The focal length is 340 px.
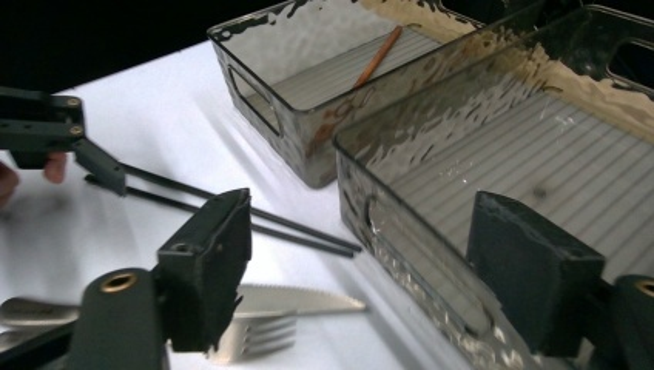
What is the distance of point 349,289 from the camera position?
0.687ft

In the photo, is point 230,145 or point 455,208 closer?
point 455,208

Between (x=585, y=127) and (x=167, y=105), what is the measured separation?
39.6cm

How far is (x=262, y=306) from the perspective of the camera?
0.658 feet

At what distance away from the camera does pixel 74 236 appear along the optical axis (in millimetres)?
253

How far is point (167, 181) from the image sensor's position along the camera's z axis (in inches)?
11.03

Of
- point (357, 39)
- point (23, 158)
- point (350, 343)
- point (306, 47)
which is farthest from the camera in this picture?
point (357, 39)

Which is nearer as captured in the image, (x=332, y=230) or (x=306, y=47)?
(x=332, y=230)

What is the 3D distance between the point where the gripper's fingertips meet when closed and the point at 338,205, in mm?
140

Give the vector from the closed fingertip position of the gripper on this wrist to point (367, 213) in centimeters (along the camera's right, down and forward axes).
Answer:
(1.5, 1.0, 8.1)

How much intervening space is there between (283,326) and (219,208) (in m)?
0.14

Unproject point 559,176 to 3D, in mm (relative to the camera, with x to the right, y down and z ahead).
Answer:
(175, -6, 251)

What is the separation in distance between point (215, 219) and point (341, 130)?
124 millimetres

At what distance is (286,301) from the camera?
0.20 metres

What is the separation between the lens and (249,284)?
0.21 meters

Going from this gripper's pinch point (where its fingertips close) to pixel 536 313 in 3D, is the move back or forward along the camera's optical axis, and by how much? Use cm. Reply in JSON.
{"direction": "back", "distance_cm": 4.0}

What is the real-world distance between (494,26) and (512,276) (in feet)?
0.82

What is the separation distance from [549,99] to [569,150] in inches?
2.70

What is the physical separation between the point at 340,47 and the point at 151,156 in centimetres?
23.2

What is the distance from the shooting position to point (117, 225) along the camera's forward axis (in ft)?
0.84

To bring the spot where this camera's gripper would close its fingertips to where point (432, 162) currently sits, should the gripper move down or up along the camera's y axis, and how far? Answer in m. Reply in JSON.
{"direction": "up", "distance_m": 0.025}

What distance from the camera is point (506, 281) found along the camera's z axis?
0.08m

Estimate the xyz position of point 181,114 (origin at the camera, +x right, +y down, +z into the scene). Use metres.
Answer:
(-0.148, -0.072, 0.341)

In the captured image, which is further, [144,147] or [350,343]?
[144,147]

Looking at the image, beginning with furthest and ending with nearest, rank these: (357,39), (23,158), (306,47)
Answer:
(357,39)
(306,47)
(23,158)

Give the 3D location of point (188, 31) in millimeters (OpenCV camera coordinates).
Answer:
(-193, -215, 468)

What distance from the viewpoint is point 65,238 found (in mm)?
253
